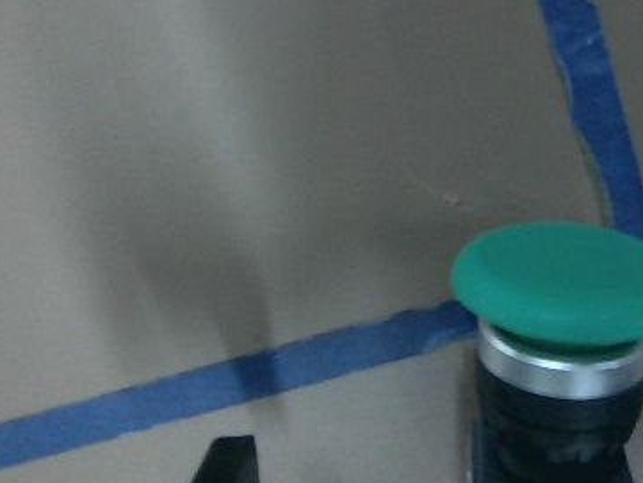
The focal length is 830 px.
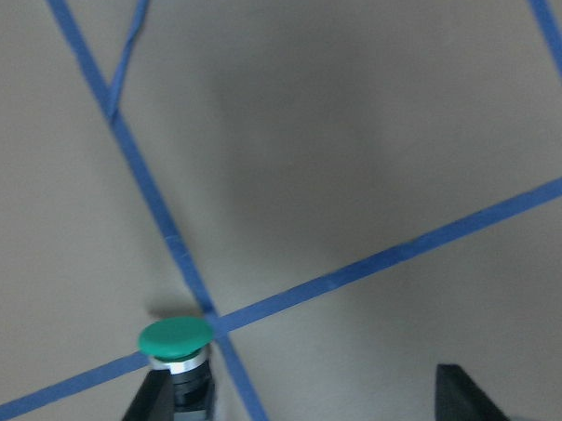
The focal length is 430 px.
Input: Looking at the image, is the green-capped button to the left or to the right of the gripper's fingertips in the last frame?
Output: left
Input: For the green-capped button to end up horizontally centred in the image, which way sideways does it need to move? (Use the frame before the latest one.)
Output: left
